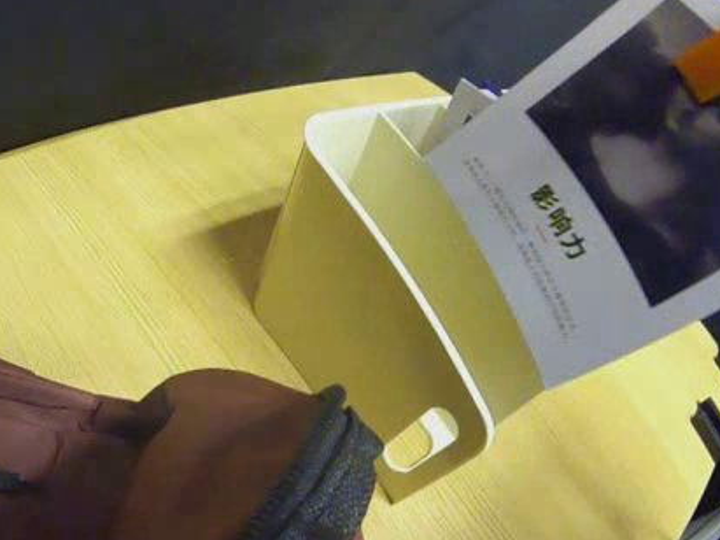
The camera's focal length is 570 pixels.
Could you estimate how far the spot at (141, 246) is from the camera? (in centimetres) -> About 46.8 cm.
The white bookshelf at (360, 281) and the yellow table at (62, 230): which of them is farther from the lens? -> The yellow table.
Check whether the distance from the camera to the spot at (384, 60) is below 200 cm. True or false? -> True.
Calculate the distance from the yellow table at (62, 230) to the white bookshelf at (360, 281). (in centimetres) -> About 27.8 cm.
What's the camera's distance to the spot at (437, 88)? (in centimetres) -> About 95.9 cm.
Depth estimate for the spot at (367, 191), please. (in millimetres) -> About 446 mm.
